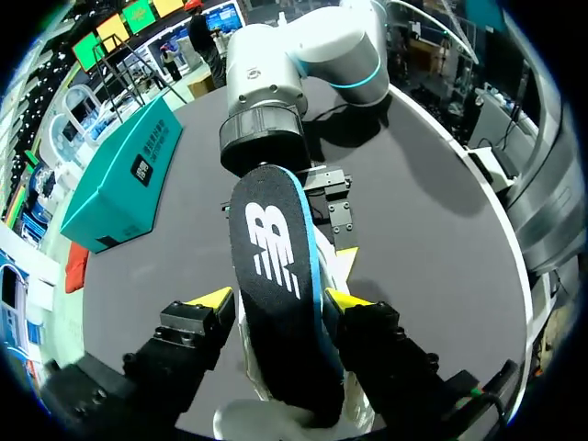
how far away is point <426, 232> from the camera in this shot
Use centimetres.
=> ~20.6 centimetres
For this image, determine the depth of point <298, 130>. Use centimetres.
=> ~12.8 centimetres
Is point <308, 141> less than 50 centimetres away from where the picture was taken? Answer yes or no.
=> yes
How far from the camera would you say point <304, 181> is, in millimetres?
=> ~175 millimetres
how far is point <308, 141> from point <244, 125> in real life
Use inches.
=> ~9.2 inches
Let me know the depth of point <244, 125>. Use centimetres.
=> ~11.9 centimetres
